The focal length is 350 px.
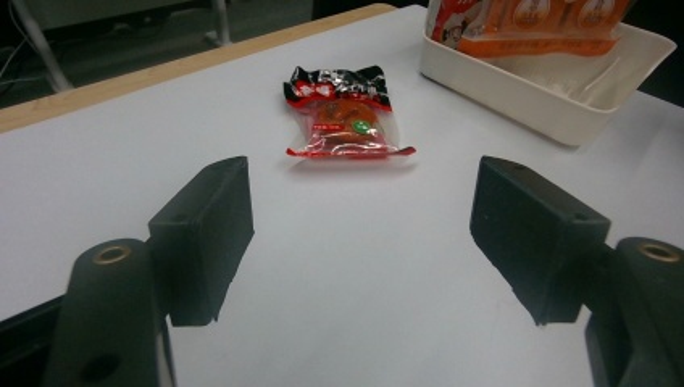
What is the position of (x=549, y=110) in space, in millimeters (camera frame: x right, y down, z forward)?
(213, -86, 358)

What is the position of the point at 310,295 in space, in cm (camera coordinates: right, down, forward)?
(-2.1, 6.7, 23.1)

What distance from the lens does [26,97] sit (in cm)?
139.7

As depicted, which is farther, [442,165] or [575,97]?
[575,97]

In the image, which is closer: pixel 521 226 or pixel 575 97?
pixel 521 226

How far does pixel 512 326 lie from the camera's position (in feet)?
0.758

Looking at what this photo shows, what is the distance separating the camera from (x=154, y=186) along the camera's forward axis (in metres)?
0.283

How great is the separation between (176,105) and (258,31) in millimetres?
1838

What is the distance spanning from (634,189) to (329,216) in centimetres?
30.3

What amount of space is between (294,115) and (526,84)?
0.242m

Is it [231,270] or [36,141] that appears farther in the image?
[36,141]

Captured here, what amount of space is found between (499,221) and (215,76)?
395 millimetres

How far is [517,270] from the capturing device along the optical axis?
0.287 feet

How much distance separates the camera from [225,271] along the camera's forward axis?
0.281 ft

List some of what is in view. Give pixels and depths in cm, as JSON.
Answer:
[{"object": "packet", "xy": [347, 113], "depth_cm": 34.2}]

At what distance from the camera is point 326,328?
0.714 ft

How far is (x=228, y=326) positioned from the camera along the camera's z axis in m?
0.212

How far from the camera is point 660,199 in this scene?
13.13 inches
